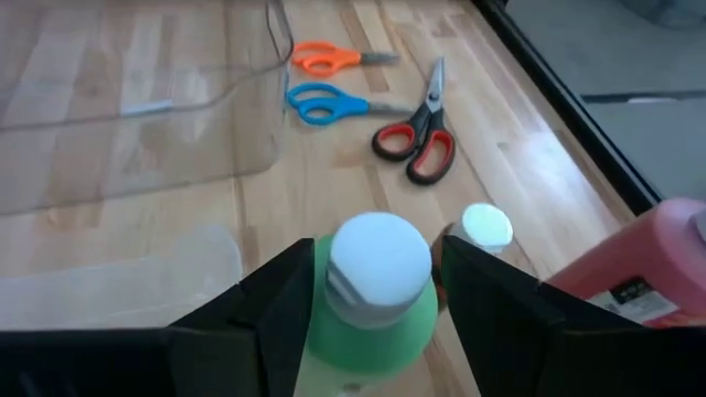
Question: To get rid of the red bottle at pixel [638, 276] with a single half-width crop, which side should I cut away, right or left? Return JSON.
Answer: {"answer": "right"}

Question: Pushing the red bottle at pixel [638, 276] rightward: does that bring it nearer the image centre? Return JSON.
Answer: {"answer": "no"}

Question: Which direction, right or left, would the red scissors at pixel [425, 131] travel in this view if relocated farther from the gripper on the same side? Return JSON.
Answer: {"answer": "right"}

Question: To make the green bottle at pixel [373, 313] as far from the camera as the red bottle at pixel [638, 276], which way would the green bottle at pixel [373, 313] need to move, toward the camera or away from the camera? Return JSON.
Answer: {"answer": "away from the camera"}

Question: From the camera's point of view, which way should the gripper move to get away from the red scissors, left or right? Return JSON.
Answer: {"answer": "left"}

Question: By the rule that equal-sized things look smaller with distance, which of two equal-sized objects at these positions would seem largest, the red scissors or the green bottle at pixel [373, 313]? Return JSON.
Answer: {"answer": "the green bottle"}

